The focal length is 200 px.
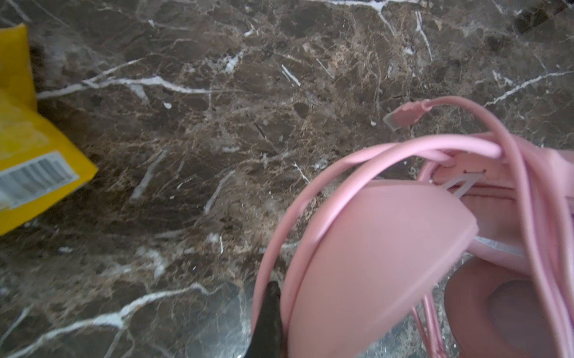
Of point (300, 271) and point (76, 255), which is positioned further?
point (76, 255)

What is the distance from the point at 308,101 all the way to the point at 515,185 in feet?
0.536

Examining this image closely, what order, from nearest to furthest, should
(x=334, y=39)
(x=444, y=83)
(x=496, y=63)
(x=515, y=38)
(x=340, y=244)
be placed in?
(x=340, y=244) < (x=334, y=39) < (x=444, y=83) < (x=496, y=63) < (x=515, y=38)

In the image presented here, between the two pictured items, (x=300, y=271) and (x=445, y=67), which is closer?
(x=300, y=271)

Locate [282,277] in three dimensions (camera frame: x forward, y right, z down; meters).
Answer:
(0.176, -0.001, 0.081)

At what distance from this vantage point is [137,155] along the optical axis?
159mm

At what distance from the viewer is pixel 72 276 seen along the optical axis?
0.453 ft

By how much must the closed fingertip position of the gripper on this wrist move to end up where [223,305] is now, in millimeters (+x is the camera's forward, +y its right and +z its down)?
(66, -48, 44)

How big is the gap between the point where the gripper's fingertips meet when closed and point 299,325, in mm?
36

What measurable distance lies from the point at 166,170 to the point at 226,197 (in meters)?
0.051

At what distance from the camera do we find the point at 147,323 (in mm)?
146

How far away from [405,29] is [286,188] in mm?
258

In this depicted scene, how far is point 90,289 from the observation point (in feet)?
0.458

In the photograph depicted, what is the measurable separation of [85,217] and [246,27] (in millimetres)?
205

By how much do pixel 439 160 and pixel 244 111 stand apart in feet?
0.502

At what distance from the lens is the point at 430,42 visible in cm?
27.1

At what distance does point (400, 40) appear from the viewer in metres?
0.256

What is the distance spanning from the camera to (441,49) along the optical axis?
27.5 centimetres

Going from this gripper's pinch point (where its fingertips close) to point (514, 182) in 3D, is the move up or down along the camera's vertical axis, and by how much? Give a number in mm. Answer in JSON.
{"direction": "up", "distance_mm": 50}

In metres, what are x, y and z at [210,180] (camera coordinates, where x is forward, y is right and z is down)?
(0.171, -0.063, 0.002)

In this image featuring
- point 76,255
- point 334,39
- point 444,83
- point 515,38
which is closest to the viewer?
point 76,255

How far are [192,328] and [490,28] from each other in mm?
535

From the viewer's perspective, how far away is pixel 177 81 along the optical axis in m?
0.175

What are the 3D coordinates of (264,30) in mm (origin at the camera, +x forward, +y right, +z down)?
(205, -21, -141)

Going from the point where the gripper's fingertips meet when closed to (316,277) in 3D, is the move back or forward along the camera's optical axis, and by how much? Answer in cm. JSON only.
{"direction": "back", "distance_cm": 3.1}

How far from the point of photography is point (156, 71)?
171mm
